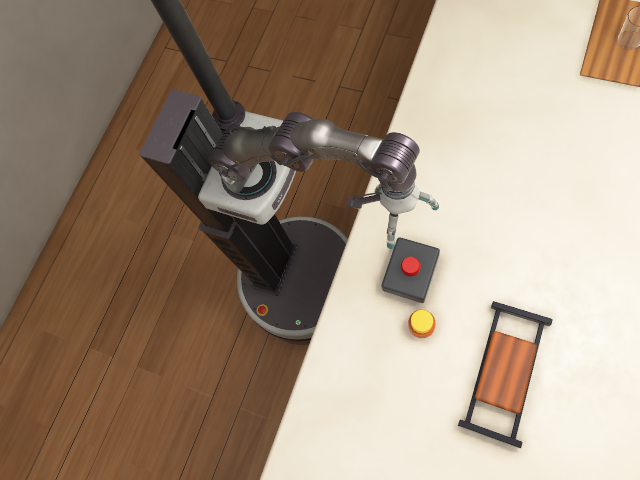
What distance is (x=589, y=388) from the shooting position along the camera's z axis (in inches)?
54.04

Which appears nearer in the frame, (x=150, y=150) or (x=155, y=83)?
(x=150, y=150)

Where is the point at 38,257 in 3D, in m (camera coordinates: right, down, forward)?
(-1.402, 0.087, 2.800)

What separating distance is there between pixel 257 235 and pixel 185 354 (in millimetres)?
893

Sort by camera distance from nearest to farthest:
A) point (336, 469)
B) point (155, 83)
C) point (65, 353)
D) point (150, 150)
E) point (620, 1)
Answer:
point (150, 150) < point (336, 469) < point (620, 1) < point (65, 353) < point (155, 83)

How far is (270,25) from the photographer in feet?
10.11

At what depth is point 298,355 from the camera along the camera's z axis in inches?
95.88

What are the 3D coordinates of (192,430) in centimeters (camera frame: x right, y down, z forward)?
(-54.3, 81.1, 239.4)

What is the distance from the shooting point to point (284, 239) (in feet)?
7.20

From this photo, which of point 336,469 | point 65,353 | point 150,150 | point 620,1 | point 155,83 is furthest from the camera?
point 155,83

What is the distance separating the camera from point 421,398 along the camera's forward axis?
1423mm

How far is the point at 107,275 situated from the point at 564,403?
211.3 centimetres

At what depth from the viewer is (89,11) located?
104.77 inches

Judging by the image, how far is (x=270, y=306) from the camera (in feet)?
7.47

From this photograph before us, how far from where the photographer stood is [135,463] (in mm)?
2383

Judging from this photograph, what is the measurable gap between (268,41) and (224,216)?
1.74 m

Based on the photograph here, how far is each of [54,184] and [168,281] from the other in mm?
763

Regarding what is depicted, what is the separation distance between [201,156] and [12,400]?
1857 millimetres

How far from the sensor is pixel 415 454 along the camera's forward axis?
1.38 meters

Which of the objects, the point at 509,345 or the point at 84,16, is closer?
the point at 509,345

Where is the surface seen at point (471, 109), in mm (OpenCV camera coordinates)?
(454, -391, 1683)

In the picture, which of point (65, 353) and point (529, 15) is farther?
point (65, 353)

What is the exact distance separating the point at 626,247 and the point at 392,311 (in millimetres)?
634
